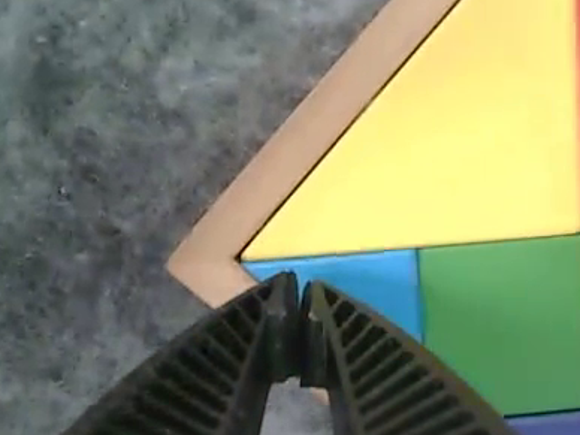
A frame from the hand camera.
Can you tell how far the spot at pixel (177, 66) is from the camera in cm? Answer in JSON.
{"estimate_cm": 14.2}
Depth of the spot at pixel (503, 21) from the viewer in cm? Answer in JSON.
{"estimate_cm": 13.2}
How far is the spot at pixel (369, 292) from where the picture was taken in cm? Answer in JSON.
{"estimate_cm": 13.9}
